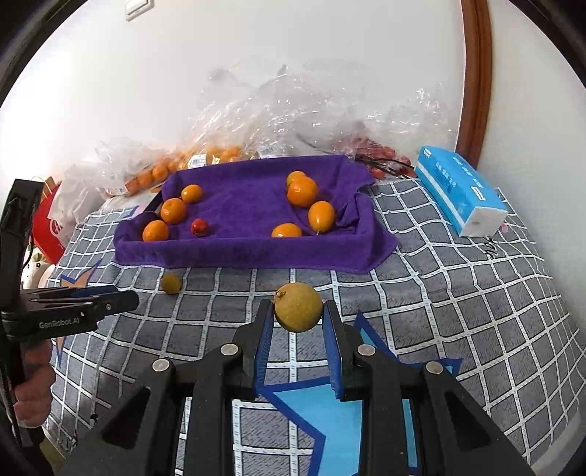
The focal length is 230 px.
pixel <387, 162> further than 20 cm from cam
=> Yes.
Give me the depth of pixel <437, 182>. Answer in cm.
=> 27.9
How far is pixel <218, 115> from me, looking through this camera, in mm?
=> 405
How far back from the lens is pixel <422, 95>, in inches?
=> 13.0
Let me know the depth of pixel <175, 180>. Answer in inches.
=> 14.8
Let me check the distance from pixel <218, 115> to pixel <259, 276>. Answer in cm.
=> 36.1
